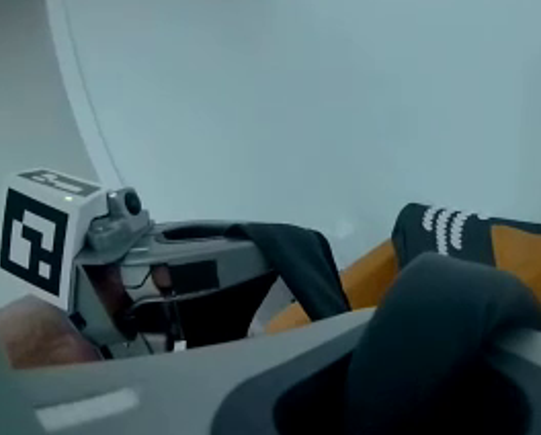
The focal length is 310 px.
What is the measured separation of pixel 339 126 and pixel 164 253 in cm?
118.4

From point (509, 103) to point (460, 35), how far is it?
0.205 metres

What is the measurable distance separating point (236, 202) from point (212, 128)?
427 millimetres

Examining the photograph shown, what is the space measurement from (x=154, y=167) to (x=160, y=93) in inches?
15.28

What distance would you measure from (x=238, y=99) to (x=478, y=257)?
150.9 cm

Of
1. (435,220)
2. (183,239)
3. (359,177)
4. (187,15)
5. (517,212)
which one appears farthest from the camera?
(187,15)

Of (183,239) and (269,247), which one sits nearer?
(269,247)

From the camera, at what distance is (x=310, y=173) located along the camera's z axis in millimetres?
1880

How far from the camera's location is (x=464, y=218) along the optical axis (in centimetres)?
79.8

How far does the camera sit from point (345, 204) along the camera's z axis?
1.613 meters

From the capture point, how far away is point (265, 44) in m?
1.654

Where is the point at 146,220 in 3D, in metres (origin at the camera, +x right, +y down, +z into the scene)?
(-0.106, 0.004, 0.287)

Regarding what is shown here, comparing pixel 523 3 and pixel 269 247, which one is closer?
pixel 269 247

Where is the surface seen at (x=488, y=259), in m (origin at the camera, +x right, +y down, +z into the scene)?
(0.571, 0.139, 0.703)

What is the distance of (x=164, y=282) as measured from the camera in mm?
227

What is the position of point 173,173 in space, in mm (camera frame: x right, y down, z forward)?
(-531, -224, 1793)

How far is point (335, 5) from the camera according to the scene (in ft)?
3.032

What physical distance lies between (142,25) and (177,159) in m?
0.757

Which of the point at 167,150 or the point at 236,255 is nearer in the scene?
the point at 236,255

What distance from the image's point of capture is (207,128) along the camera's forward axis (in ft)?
5.828

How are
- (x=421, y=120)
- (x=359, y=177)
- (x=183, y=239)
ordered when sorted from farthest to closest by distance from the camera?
(x=359, y=177)
(x=421, y=120)
(x=183, y=239)

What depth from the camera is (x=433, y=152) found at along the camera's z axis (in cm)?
81.8

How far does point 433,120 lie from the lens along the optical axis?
2.471ft
